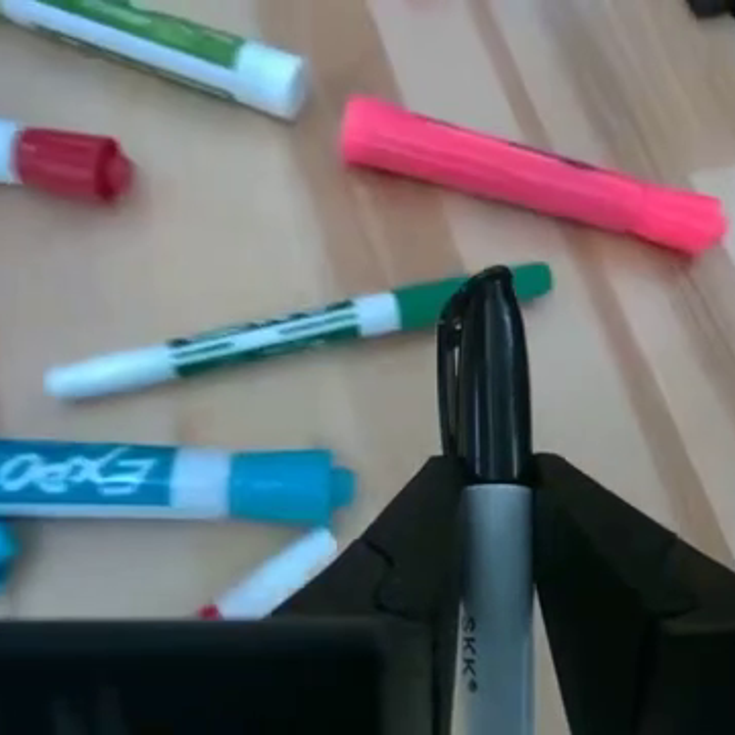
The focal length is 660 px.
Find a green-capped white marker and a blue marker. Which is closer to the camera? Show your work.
Green-capped white marker: at (303, 337), depth ~ 17.4 cm
Blue marker: at (70, 474), depth ~ 14.7 cm
Depths: 14.7 < 17.4
Closer to the camera: blue marker
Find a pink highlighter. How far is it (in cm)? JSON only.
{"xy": [531, 172], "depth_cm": 19.7}
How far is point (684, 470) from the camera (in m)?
0.186
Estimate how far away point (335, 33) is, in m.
0.224
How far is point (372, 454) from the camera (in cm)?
17.5
